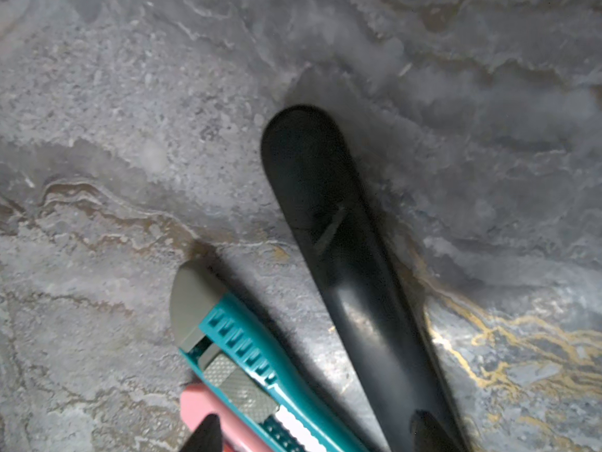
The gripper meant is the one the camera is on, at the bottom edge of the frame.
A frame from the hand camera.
- left/right distance from the fingertips to the teal art knife at pixel (264, 377)
Reply in plain English.
- 0.9 inches left, roughly.
- Need the left-right offset of the black art knife at pixel (345, 263) wrt the fingertips. Reply in plain English.
- 0.3 inches right, roughly.
- camera to the teal art knife at pixel (264, 377) distance pls
Reply in plain English.
- I'd say 5.4 inches.
